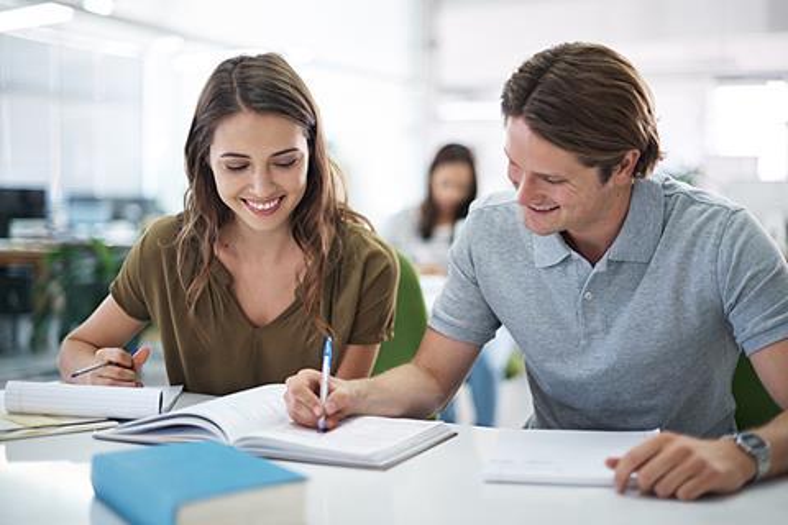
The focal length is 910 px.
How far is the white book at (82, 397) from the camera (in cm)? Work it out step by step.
Edge pixels: (4, 397), (173, 404)
Real size: about 25.5 cm
Size in the image = sqrt((173 - 4)^2 + (404 - 397)^2) = 169 px
Distance from the camera = focal length * real size / size in the image = 910 * 25.5 / 169 = 137.3 cm
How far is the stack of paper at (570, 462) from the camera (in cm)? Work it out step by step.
Edge pixels: (490, 440), (644, 441)
Real size: about 18.8 cm
Size in the image = sqrt((644 - 490)^2 + (441 - 440)^2) = 154 px
Distance from the camera = focal length * real size / size in the image = 910 * 18.8 / 154 = 111.1 cm
